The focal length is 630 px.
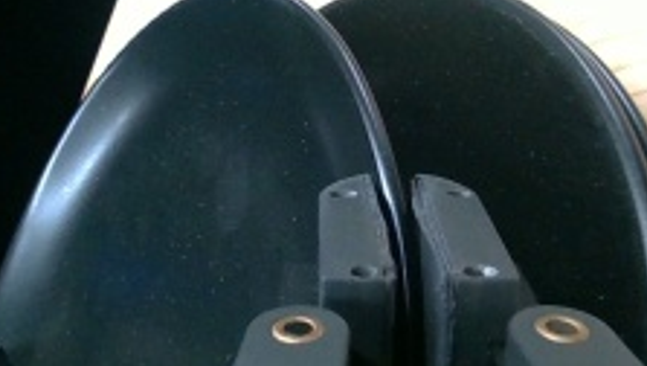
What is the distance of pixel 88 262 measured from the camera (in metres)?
0.202

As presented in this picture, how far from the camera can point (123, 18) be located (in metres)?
0.613

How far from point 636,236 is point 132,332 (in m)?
0.135

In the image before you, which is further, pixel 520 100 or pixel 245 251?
pixel 245 251

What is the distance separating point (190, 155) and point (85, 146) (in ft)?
0.171

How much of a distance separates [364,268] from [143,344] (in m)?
0.115

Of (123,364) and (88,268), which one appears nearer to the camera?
(123,364)

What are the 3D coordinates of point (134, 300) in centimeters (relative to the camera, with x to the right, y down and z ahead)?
(-5.4, 3.4, 18.3)

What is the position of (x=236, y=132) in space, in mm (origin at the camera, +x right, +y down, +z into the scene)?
(-24, -14, 175)

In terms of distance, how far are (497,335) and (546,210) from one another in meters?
0.052

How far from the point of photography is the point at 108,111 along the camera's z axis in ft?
0.700

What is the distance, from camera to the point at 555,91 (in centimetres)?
12.1

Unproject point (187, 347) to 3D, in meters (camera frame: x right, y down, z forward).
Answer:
(-0.035, 0.043, 0.164)

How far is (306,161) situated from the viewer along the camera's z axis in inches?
5.82

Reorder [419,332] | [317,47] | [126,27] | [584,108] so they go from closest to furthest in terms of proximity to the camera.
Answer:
[419,332], [584,108], [317,47], [126,27]

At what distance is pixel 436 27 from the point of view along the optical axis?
0.502 feet

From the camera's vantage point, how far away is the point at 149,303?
17.8 cm

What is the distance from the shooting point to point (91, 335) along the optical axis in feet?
0.626

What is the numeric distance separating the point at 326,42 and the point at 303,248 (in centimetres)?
4.8

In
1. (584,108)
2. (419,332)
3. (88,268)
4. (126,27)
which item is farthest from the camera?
(126,27)

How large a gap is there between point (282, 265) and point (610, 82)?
84 mm

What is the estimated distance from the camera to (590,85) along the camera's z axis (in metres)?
0.114

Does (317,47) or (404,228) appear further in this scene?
(317,47)
